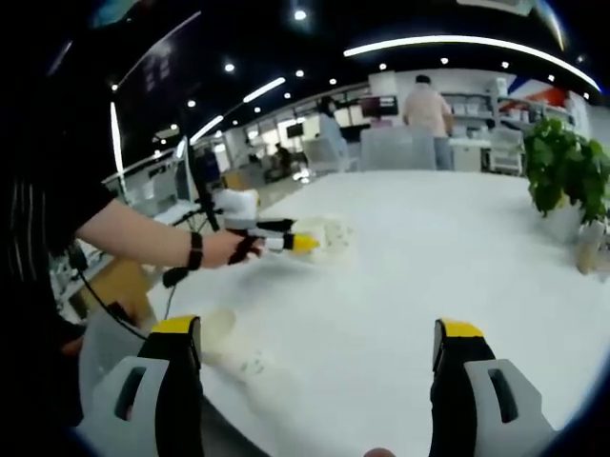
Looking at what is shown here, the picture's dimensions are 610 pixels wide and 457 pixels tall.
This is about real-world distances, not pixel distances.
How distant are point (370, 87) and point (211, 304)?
5.576m

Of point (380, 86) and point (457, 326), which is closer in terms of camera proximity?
point (457, 326)

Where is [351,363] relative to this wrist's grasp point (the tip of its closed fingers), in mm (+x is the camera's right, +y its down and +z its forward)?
(34, 111, 87)

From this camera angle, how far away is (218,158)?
497.0 cm

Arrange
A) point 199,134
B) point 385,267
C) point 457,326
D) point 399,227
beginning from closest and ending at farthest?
point 457,326, point 385,267, point 399,227, point 199,134

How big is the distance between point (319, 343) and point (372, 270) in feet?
0.575

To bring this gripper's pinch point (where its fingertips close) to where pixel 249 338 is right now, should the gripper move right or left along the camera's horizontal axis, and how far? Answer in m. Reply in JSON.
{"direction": "left", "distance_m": 0.117}

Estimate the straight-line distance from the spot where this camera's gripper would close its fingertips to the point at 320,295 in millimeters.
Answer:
222

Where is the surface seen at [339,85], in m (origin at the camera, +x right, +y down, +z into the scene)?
(0.683, -4.107, 4.539)

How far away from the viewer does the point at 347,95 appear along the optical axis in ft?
15.290

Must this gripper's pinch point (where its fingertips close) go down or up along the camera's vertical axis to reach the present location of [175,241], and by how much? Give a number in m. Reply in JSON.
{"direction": "up", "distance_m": 0.041}

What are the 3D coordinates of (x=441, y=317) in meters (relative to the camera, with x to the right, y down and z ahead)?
(0.182, 0.123, 0.231)

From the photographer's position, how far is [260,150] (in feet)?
17.397

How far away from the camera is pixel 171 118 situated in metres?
3.410

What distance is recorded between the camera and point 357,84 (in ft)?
14.184

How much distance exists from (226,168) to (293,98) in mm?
2810

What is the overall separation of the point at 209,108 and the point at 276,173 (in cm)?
268.5

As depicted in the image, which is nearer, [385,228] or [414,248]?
[414,248]

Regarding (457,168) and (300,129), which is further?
(300,129)

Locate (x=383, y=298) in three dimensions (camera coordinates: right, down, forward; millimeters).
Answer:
(110, 107, 301)

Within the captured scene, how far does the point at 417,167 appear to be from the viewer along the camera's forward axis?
0.959m

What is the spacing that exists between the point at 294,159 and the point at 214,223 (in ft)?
16.568

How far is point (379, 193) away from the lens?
0.745 meters

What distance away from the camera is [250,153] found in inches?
206.95

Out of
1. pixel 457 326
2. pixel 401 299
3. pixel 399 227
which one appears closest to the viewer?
pixel 457 326

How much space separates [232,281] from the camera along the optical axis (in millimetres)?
435

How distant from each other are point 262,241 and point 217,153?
5.746 metres
